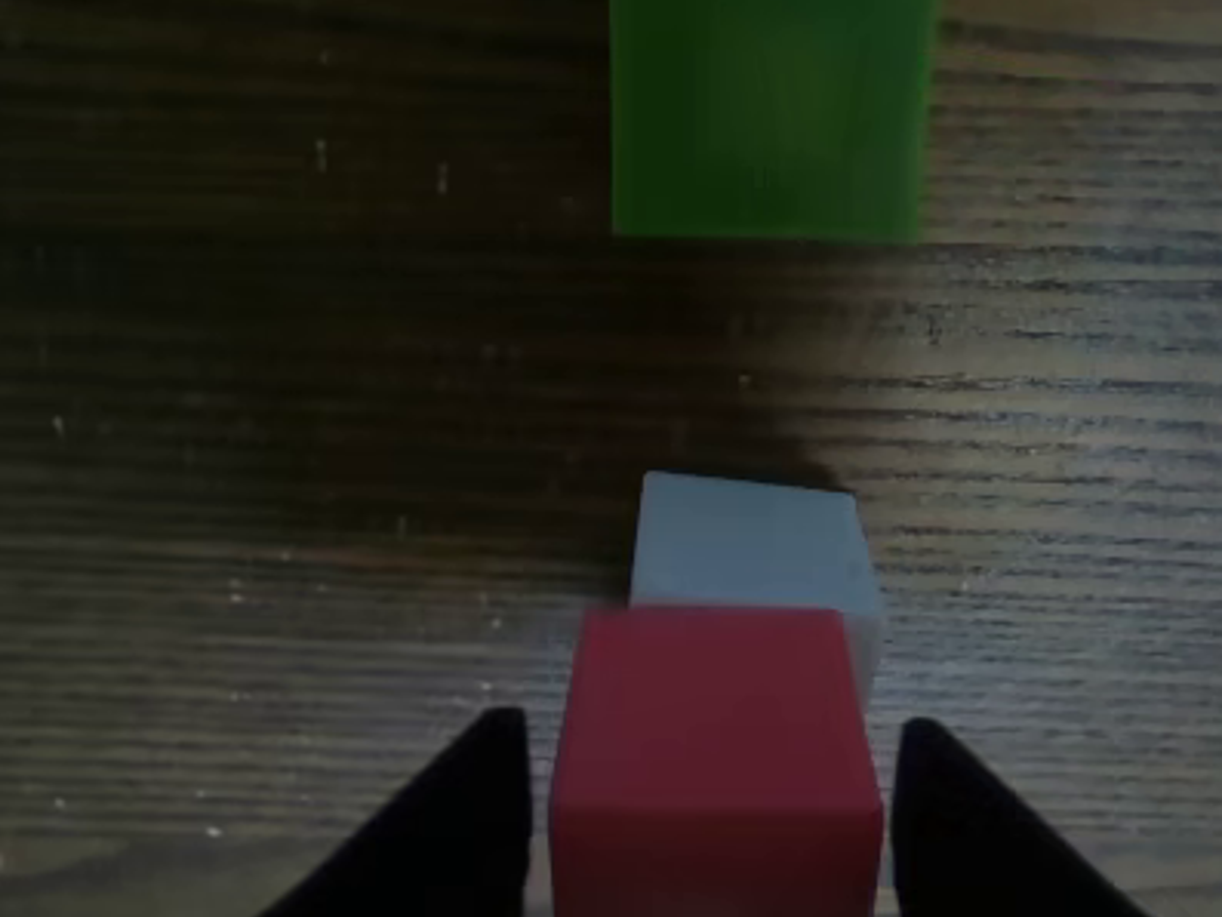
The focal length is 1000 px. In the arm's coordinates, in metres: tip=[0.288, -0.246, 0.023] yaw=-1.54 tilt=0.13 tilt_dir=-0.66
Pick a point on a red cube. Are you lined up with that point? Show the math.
Red cube: pixel (718, 795)
Where the gripper would land: (695, 594)
Offset right in the picture ~ 0.000 m
Offset up in the picture ~ 0.015 m, ignoring height (the point only appears below the landing spot because of the viewpoint)
Picture right, in the arm's axes = (cos(yaw), sin(yaw)) = (cos(-1.54), sin(-1.54)) = (0.031, -1.000)
Picture up, in the arm's axes = (-sin(yaw), cos(yaw)) = (1.000, 0.031)
Move = offset right * picture right + offset up * picture up = 0.000 * (0.031, -1.000) + 0.015 * (1.000, 0.031) = (0.015, 0.000) m
New position = tip + move = (0.288, -0.246) + (0.015, 0.000) = (0.303, -0.246) m
Distance to move = sqrt(0.015**2 + 0.000**2) = 0.015 m
Lined up (within 0.02 m)? 0.015 < 0.02, so yes
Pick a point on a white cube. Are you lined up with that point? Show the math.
White cube: pixel (758, 558)
Where the gripper would land: (695, 594)
Offset right in the picture ~ 0.007 m
Offset up in the picture ~ 0.017 m
Picture right, in the arm's axes = (cos(yaw), sin(yaw)) = (cos(-1.54), sin(-1.54)) = (0.031, -1.000)
Picture up, in the arm's axes = (-sin(yaw), cos(yaw)) = (1.000, 0.031)
Move = offset right * picture right + offset up * picture up = 0.007 * (0.031, -1.000) + 0.017 * (1.000, 0.031) = (0.017, -0.006) m
New position = tip + move = (0.288, -0.246) + (0.017, -0.006) = (0.305, -0.252) m
Distance to move = sqrt(0.017**2 + (-0.006)**2) = 0.018 m
Lined up (within 0.02 m)? 0.018 < 0.02, so yes
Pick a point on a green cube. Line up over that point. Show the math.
Green cube: pixel (771, 63)
Where the gripper would land: (695, 594)
Offset right in the picture ~ 0.006 m
Offset up in the picture ~ 0.066 m
Picture right, in the arm's axes = (cos(yaw), sin(yaw)) = (cos(-1.54), sin(-1.54)) = (0.031, -1.000)
Picture up, in the arm's axes = (-sin(yaw), cos(yaw)) = (1.000, 0.031)
Move = offset right * picture right + offset up * picture up = 0.006 * (0.031, -1.000) + 0.066 * (1.000, 0.031) = (0.066, -0.004) m
New position = tip + move = (0.288, -0.246) + (0.066, -0.004) = (0.354, -0.250) m
Distance to move = sqrt(0.066**2 + (-0.004)**2) = 0.066 m
Lined up before the move (within 0.02 m)? 0.066 >= 0.02, so no
